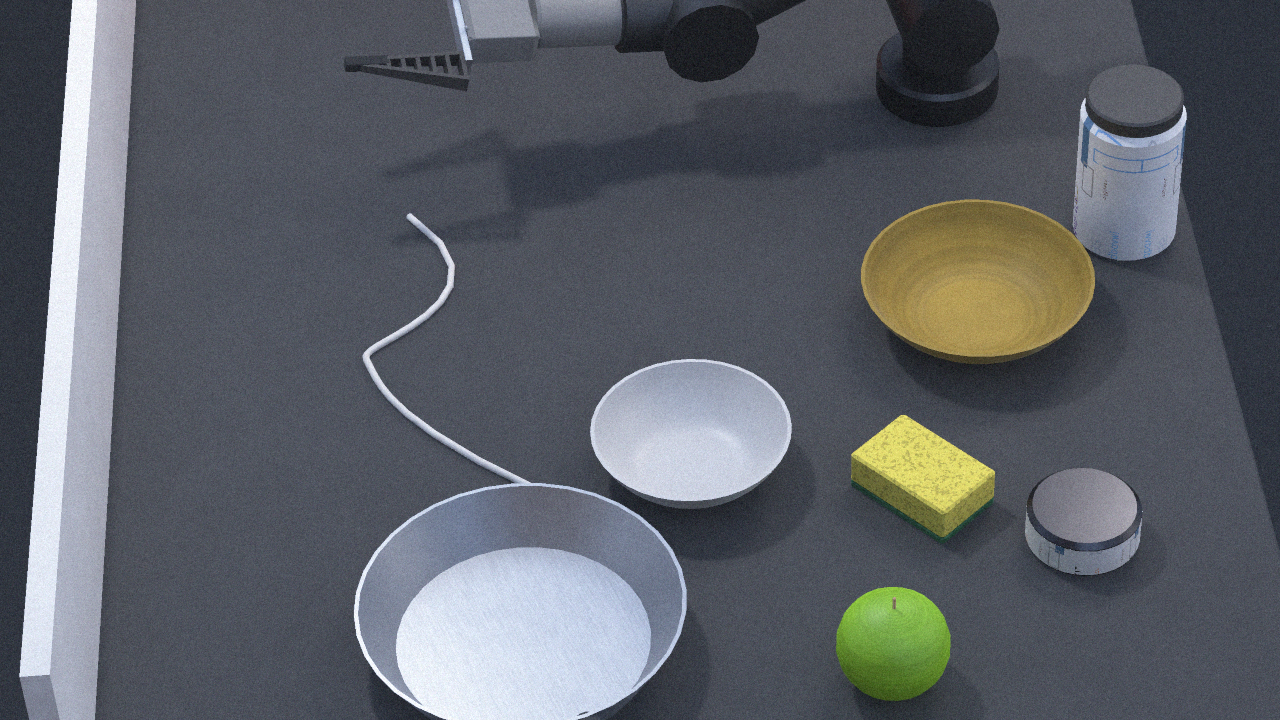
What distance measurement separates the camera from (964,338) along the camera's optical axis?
9.245ft

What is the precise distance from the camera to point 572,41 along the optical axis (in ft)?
9.536

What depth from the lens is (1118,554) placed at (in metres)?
2.624

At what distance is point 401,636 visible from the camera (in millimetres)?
2609

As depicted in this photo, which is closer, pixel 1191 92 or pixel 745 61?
pixel 745 61

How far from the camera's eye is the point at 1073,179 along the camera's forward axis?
2.958 metres

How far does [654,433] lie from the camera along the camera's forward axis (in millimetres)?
2749

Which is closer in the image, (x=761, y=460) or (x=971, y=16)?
(x=761, y=460)

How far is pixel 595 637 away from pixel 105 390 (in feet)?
1.471

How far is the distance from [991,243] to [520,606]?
1.722ft

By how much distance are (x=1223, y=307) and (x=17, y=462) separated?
1406 millimetres

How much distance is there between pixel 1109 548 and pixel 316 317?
0.675m

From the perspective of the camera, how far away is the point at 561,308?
9.396ft

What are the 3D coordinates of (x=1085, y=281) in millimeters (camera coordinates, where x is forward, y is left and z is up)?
(2813, -350, 62)

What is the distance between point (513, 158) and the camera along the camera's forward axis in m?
3.000

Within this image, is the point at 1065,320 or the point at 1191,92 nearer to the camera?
the point at 1065,320

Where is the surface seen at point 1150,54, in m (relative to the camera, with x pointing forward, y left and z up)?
(4.524, -0.646, 0.387)
